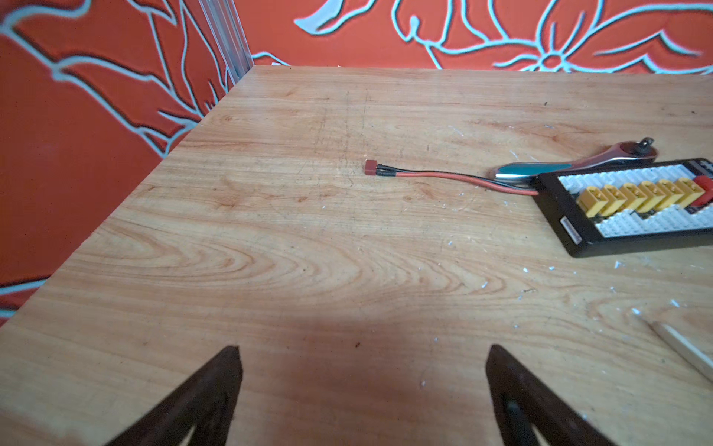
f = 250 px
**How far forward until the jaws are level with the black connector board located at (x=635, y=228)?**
0.089 m.

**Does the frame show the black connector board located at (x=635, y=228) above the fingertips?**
Yes.

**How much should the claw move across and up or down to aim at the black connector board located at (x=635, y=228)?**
Right by 0.191 m and up by 0.002 m.

